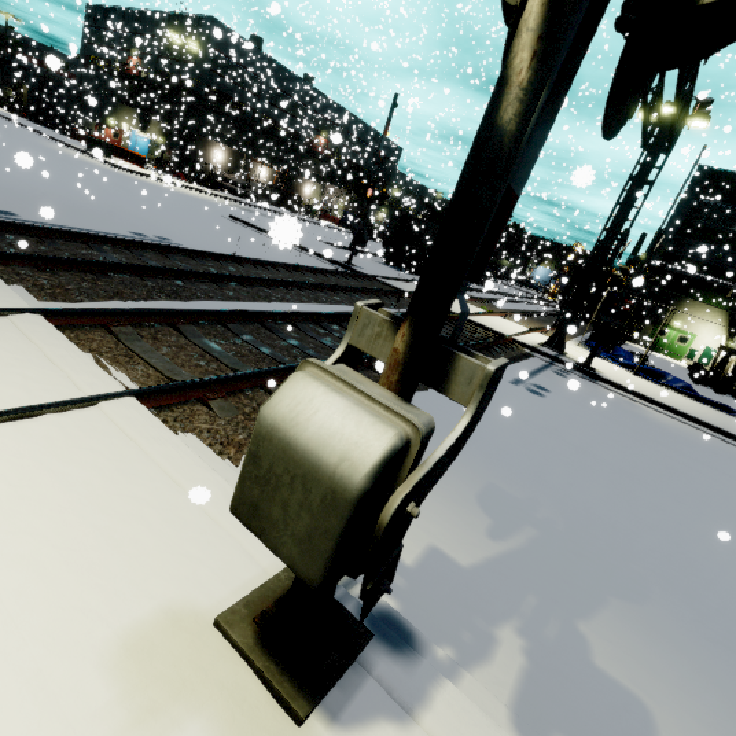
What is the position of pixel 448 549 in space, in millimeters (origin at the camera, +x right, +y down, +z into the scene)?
(752, 1734, 4325)

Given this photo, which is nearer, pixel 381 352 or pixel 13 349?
pixel 381 352

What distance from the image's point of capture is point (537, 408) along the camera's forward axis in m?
10.1

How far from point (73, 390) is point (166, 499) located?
5.52ft

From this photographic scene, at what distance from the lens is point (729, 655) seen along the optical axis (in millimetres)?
4475

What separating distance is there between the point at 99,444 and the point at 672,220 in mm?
46544

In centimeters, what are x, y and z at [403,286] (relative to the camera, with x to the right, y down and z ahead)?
(158, -386, 2061)

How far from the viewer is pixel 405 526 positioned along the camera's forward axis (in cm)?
187

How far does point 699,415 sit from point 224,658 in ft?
57.5

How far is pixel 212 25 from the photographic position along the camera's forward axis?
133 feet

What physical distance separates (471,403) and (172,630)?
6.60 ft

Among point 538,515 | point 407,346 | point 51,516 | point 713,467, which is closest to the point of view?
point 407,346

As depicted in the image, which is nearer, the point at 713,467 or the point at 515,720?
the point at 515,720

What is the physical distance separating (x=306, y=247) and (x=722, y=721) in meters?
21.0

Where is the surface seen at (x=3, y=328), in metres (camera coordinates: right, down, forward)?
(-3.95, -0.43, 4.50)

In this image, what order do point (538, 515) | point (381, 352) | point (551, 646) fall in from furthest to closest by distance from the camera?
point (538, 515)
point (551, 646)
point (381, 352)

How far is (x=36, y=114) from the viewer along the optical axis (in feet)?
144

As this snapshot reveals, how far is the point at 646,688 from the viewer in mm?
3675

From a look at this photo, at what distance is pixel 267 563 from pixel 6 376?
2987 millimetres

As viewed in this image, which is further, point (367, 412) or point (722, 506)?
point (722, 506)

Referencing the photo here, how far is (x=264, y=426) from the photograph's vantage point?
67.9 inches

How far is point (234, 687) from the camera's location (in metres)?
2.22

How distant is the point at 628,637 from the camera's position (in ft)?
13.6
